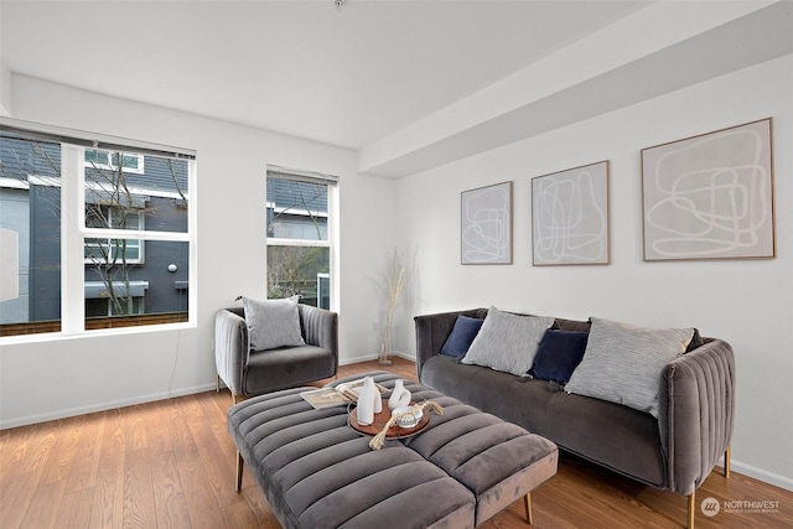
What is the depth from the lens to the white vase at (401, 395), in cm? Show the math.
Edge pixels: (403, 380), (391, 411)
Actual span parallel to the image plane ~ 16.5 cm
Apparent span = sqrt((403 - 391)**2 + (411 - 380)**2) = 33 px
Focal length ~ 370 px
Depth = focal length * actual span / apparent span = 370 * 16.5 / 33 = 185.0 cm
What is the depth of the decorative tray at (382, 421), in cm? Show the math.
Edge pixels: (347, 414), (429, 423)
Actual span parallel to the image plane ~ 37.4 cm
Apparent span = sqrt((429 - 347)**2 + (423 - 414)**2) = 82 px
Depth = focal length * actual span / apparent span = 370 * 37.4 / 82 = 168.8 cm
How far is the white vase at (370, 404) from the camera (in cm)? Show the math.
Edge pixels: (371, 376), (364, 426)
Actual span parallel to the image plane ~ 23.5 cm
Apparent span = sqrt((371 - 364)**2 + (426 - 376)**2) = 50 px
Depth = focal length * actual span / apparent span = 370 * 23.5 / 50 = 173.9 cm
